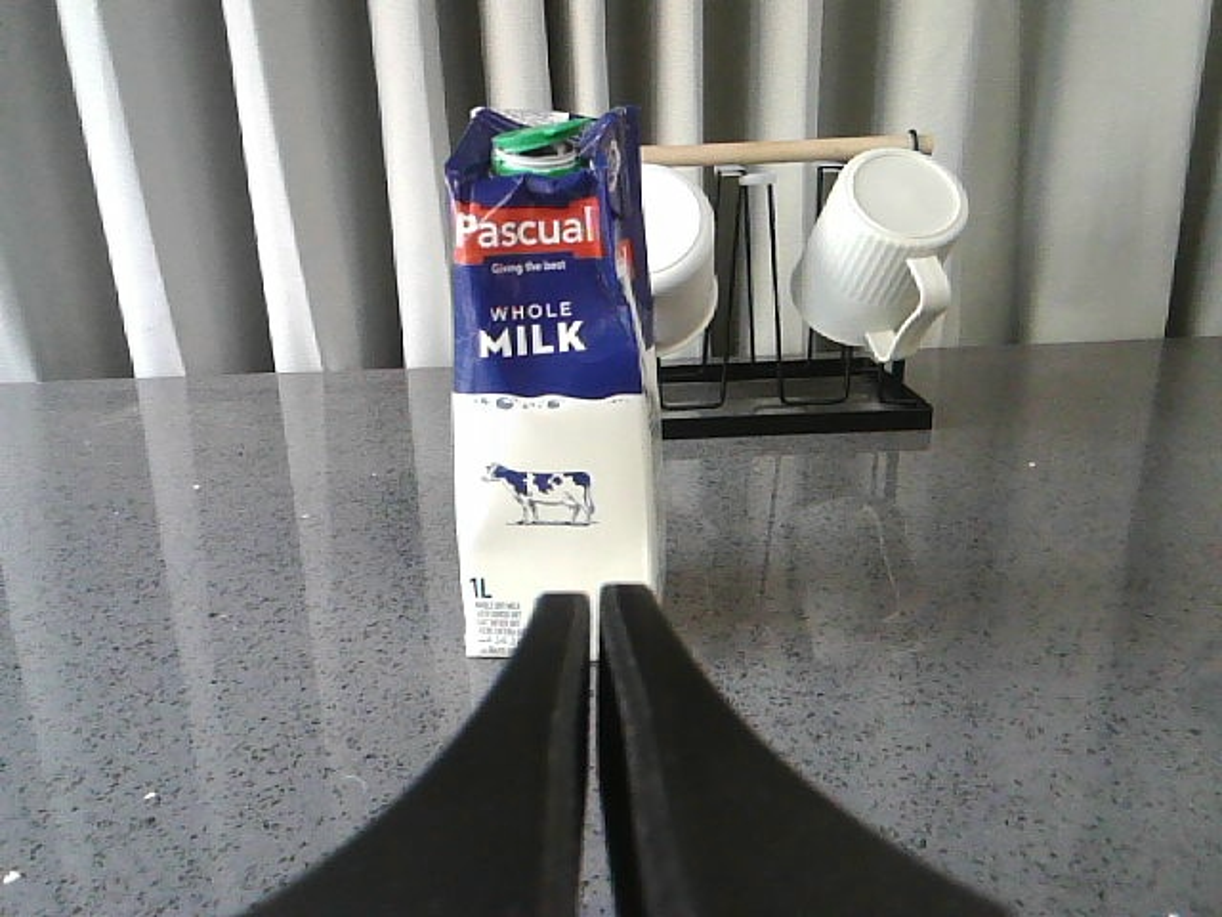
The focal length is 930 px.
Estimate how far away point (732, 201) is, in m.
0.693
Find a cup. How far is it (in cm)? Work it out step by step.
Pixel: (871, 287)
Endpoints: (844, 343), (931, 160)
Size in pixels = √((931 - 844)² + (343 - 160)²) = 203 px
Actual size ≈ 11.7 cm
Depth = focal length × actual size / size in pixels = 930 × 11.7 / 203 = 53.6 cm
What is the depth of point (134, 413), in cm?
68.4
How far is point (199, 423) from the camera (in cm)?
65.4
